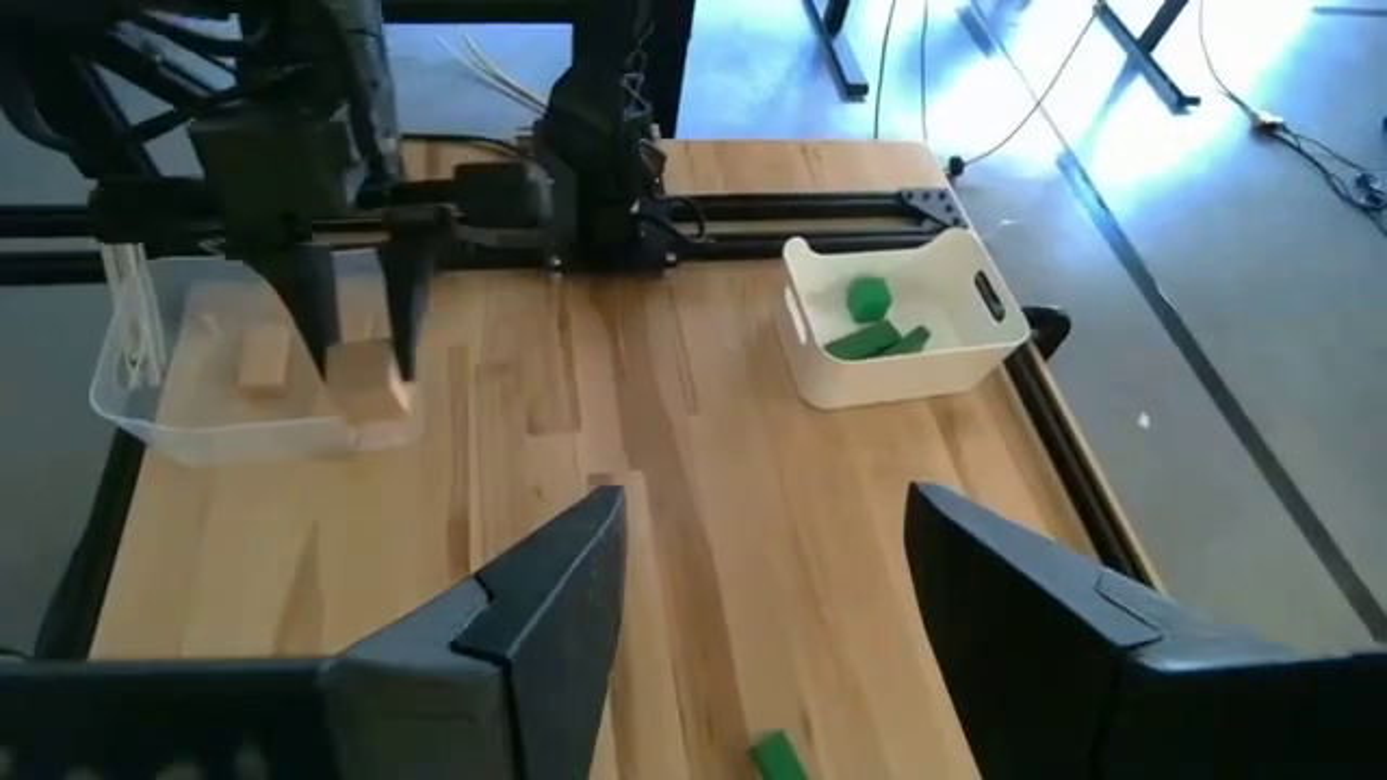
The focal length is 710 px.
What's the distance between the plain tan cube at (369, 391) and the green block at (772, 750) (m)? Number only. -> 0.330
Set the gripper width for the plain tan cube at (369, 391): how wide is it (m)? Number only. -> 0.033
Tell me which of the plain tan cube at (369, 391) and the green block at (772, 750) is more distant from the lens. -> green block
